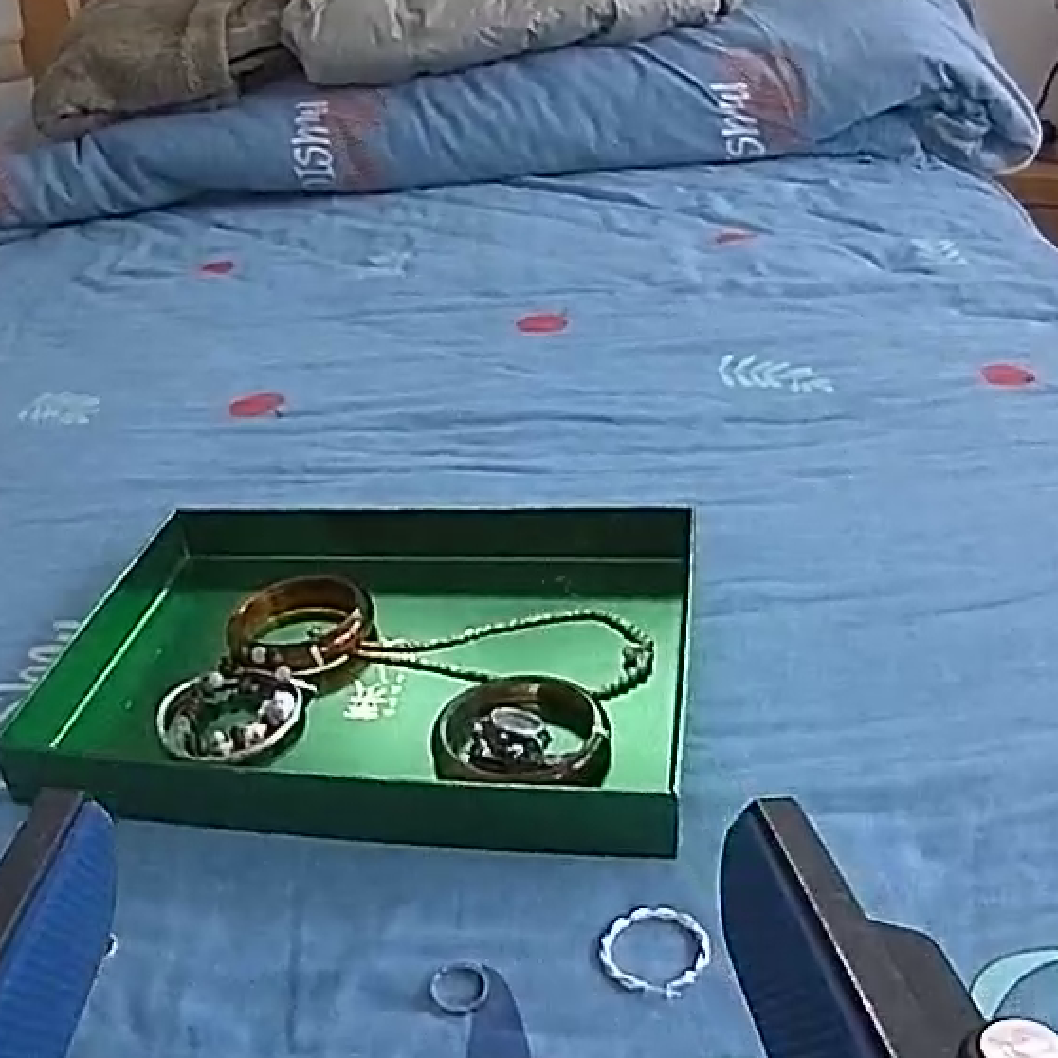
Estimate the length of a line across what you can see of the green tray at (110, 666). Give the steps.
Physical size ≈ 30.9 cm
Opposite edges: (51, 662), (689, 685)
Size in pixels = √((689 − 51)² + (685 − 662)²) = 638 px
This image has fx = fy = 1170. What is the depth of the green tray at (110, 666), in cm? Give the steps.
Distance from the camera = focal length × physical size / size in pixels = 1170 × 30.9 / 638 = 56.7 cm
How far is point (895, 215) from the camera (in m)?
1.186
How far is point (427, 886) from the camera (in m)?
0.436
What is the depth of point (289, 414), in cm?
86.1
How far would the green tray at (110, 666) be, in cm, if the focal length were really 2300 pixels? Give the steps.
Distance from the camera = focal length × physical size / size in pixels = 2300 × 30.9 / 638 = 111.4 cm
